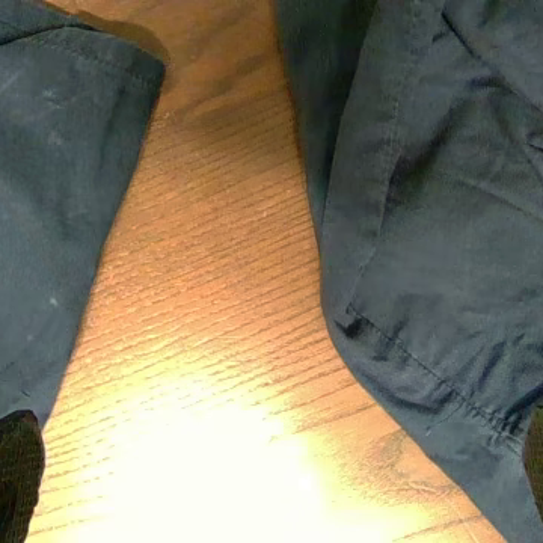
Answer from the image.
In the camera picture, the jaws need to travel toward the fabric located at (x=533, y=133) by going up.
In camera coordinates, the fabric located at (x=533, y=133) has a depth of 219 mm.
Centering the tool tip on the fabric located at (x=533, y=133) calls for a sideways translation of 113 mm to the right.
